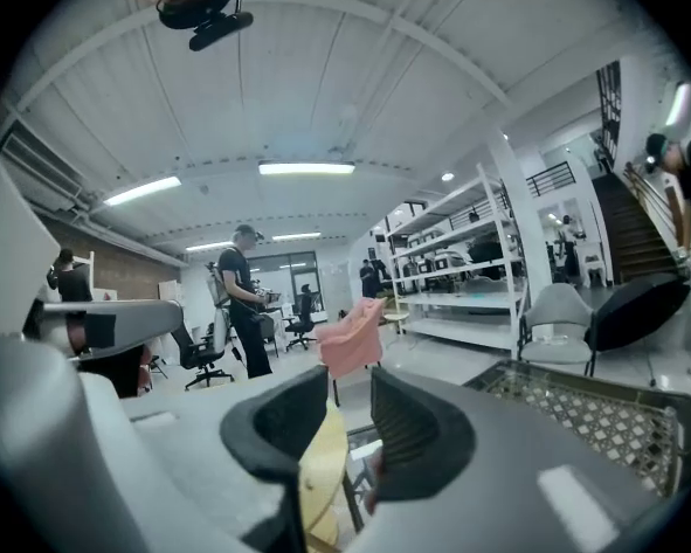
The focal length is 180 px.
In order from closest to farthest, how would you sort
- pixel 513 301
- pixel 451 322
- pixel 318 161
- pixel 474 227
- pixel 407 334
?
pixel 513 301
pixel 474 227
pixel 318 161
pixel 451 322
pixel 407 334

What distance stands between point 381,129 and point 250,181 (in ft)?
6.451

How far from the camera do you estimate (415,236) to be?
8.512 feet

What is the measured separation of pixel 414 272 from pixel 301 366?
2219 mm

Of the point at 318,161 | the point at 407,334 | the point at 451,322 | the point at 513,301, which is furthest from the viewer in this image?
the point at 407,334

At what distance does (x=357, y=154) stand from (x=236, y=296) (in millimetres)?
2374

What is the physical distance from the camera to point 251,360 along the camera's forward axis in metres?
1.294

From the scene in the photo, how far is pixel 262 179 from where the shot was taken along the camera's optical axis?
2320mm

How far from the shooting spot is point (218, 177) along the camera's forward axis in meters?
1.824

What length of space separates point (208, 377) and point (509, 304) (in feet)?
11.503

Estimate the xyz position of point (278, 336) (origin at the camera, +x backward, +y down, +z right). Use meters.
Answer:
(-2.997, 1.076, -1.211)

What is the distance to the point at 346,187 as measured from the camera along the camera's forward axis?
303.4cm

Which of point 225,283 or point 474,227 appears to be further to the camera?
point 474,227

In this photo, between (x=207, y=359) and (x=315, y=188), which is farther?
(x=315, y=188)

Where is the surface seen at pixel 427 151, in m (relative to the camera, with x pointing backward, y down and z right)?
(-2.252, -1.954, 1.254)

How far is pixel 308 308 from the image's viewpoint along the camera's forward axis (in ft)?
10.712

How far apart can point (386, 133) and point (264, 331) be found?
11.183ft

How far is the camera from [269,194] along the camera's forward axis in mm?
2765

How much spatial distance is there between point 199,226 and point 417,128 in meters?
4.323

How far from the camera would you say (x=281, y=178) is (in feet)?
7.909

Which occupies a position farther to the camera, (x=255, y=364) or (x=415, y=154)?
(x=415, y=154)

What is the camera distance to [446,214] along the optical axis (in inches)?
89.10

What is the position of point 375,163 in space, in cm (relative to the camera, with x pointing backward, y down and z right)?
(-249.4, -180.0, 47.0)
